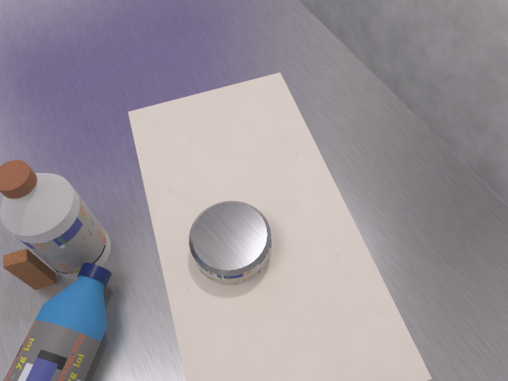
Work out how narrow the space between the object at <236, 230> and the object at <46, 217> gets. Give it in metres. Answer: 0.092
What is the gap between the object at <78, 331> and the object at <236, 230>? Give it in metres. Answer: 0.081
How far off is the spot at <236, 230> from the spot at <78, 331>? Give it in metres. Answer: 0.172
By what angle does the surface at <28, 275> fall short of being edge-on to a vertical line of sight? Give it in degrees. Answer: 0
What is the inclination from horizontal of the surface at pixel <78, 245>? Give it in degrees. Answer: 90
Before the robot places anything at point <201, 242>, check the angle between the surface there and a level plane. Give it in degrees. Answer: 0
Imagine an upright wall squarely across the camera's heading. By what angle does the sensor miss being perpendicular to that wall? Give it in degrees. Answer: 32
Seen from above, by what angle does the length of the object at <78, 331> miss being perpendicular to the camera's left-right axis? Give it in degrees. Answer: 19
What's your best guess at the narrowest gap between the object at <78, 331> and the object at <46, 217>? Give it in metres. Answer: 0.005
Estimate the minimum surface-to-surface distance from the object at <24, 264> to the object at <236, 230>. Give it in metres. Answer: 0.147
